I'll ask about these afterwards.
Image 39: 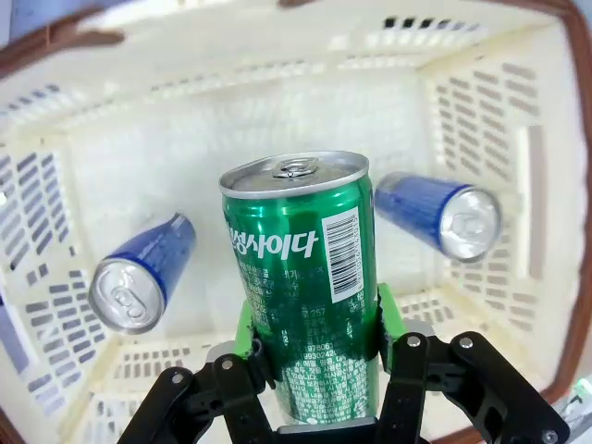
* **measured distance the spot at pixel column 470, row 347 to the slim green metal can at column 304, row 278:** 6 cm.
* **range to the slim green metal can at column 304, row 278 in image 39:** 10 cm.
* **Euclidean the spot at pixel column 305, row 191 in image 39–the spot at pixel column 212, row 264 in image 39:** 24 cm.
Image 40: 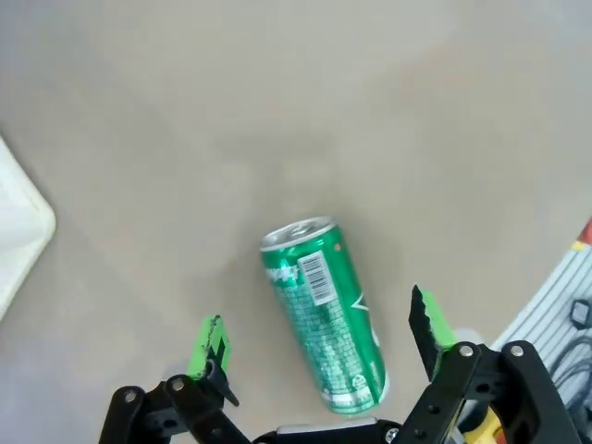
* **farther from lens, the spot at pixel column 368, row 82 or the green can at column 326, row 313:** The spot at pixel column 368, row 82.
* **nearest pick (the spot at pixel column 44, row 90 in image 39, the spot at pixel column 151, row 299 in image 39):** The spot at pixel column 44, row 90 in image 39.
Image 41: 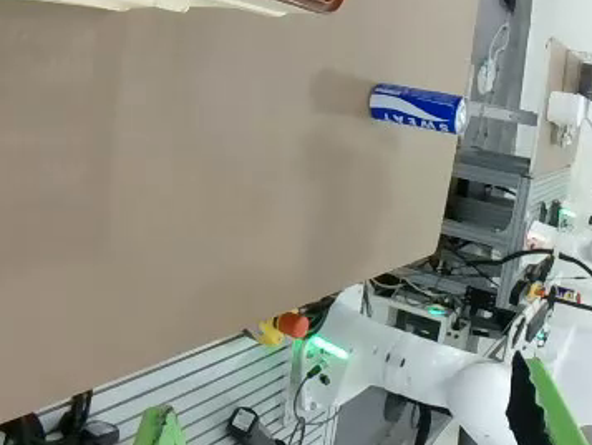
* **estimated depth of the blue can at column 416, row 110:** 79 cm.
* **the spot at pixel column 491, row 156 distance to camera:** 296 cm.
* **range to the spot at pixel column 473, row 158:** 287 cm.
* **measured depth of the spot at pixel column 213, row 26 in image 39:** 12 cm.
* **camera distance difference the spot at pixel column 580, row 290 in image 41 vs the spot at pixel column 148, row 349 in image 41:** 285 cm.
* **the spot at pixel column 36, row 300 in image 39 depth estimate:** 20 cm.
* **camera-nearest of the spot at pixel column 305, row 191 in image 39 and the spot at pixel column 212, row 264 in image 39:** The spot at pixel column 305, row 191 in image 39.
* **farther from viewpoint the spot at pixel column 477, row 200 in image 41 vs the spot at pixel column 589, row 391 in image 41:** The spot at pixel column 477, row 200 in image 41.
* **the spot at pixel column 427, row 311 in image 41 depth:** 298 cm.
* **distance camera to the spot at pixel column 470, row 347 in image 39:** 9 cm.
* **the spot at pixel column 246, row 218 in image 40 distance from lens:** 23 cm.
